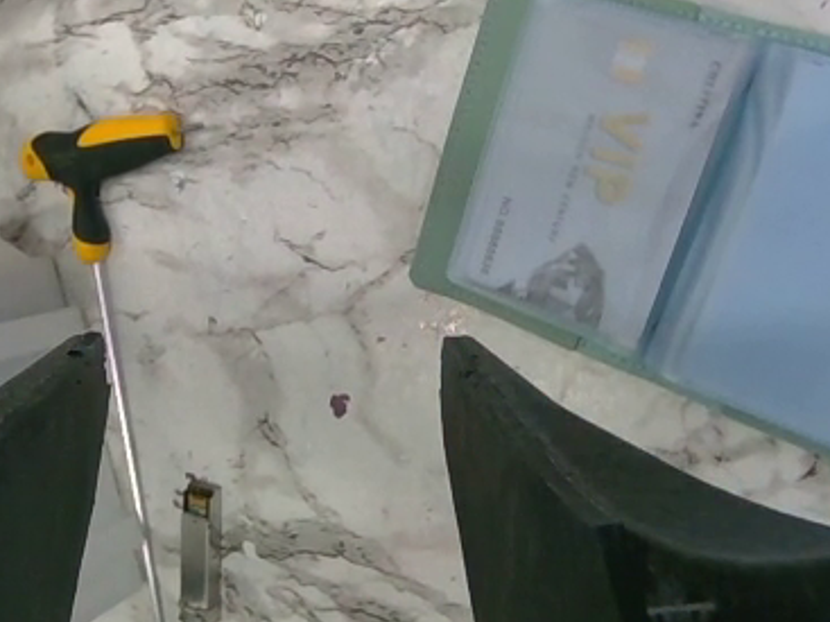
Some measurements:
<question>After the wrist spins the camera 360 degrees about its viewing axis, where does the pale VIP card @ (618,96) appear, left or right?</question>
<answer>right</answer>
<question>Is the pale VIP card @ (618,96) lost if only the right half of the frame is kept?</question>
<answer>no</answer>
